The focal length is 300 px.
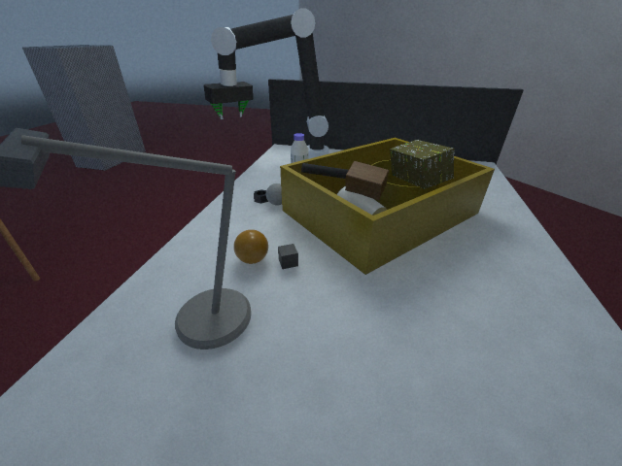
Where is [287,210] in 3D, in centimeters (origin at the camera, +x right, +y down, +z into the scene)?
(-5.9, -5.7, 74.2)

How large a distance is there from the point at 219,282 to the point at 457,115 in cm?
98.0

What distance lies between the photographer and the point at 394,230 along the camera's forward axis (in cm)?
55.2

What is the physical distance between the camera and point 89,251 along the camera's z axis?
5.886 feet

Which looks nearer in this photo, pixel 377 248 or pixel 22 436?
pixel 22 436

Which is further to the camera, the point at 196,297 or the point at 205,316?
the point at 196,297

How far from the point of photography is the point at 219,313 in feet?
1.518

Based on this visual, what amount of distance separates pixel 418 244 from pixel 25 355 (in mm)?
1586

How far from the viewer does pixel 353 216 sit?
53.7cm

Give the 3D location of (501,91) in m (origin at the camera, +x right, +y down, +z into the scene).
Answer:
(0.608, -0.450, 0.951)

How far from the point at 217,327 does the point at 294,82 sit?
3.075ft

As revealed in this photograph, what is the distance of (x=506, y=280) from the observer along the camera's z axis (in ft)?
1.824

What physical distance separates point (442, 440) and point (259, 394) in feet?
0.717

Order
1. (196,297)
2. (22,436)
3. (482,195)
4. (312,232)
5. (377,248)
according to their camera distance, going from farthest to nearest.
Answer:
(482,195)
(312,232)
(377,248)
(196,297)
(22,436)

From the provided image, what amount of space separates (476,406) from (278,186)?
0.585 metres

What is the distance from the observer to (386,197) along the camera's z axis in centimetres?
69.6

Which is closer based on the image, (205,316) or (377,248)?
(205,316)

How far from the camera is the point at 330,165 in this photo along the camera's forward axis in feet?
2.544

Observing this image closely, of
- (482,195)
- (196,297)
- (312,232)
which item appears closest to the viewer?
(196,297)

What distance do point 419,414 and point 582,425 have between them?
18.9 cm

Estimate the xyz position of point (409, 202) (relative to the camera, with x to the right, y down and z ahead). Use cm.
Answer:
(18.3, -5.7, 55.3)

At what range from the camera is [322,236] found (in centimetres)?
64.7

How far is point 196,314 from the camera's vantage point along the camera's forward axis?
1.511 feet
